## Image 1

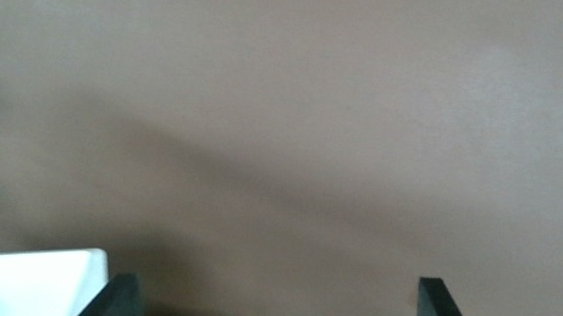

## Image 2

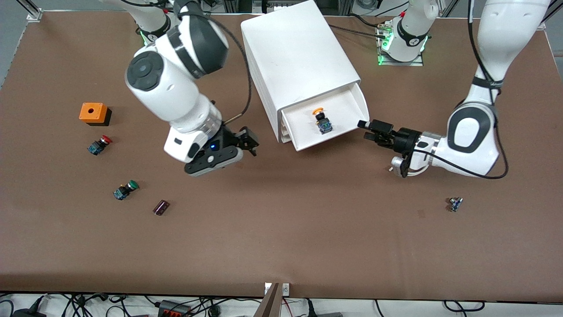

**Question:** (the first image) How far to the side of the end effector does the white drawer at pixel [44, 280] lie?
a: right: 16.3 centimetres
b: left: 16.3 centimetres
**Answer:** b

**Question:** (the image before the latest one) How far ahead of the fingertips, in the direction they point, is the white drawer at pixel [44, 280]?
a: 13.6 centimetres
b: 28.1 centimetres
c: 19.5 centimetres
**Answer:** a

